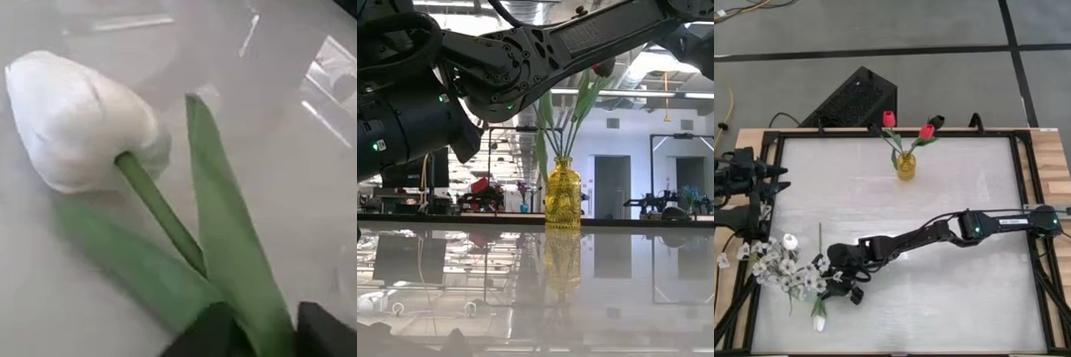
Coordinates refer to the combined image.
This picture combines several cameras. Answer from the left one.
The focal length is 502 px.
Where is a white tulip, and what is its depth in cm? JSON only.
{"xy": [81, 115], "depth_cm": 11.1}
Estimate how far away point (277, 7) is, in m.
0.248
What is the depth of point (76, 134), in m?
0.112
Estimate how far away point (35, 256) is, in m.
0.116
